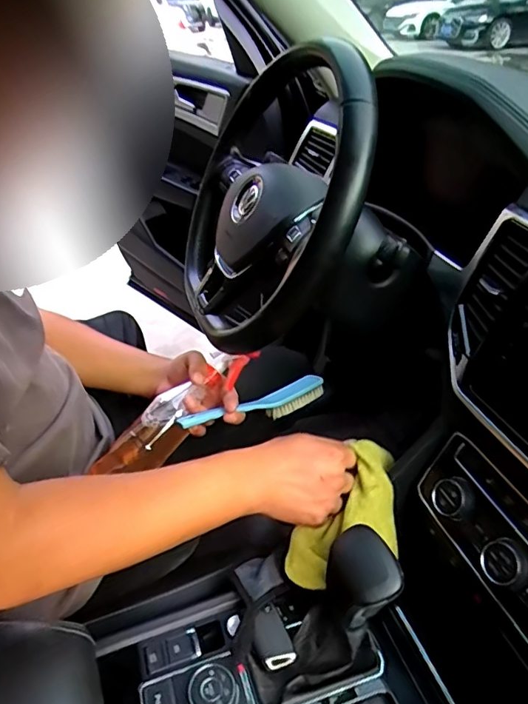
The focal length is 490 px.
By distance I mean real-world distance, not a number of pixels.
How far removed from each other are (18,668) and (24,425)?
0.224m

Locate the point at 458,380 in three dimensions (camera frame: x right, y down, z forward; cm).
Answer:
(19.3, 2.9, 49.3)

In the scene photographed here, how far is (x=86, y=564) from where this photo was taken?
392mm

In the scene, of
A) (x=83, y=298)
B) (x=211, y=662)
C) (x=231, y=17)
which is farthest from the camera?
(x=83, y=298)

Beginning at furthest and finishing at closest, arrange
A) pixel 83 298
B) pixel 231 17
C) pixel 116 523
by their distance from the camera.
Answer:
pixel 83 298 → pixel 231 17 → pixel 116 523

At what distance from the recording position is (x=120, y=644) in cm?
50.8

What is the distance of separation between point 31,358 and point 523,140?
0.558m

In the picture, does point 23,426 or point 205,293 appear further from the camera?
point 205,293

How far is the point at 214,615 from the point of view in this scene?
0.530 metres

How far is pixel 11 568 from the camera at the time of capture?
0.364 meters

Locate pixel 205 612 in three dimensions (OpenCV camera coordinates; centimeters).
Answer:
(-6.4, 28.3, 53.2)

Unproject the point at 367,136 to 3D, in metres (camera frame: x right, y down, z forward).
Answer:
(0.093, -0.194, 0.450)

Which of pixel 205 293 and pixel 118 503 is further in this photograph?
pixel 205 293

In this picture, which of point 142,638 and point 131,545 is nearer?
point 131,545

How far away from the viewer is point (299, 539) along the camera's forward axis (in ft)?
1.776

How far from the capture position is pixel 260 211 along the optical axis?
1.896 ft

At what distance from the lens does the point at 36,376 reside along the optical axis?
1.821ft

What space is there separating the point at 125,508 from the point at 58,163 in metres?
0.407

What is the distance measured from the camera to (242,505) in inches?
19.03

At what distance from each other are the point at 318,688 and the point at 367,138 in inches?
20.41

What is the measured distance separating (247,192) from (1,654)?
53.0cm

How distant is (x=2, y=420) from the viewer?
1.598 feet

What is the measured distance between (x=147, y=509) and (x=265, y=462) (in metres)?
0.135
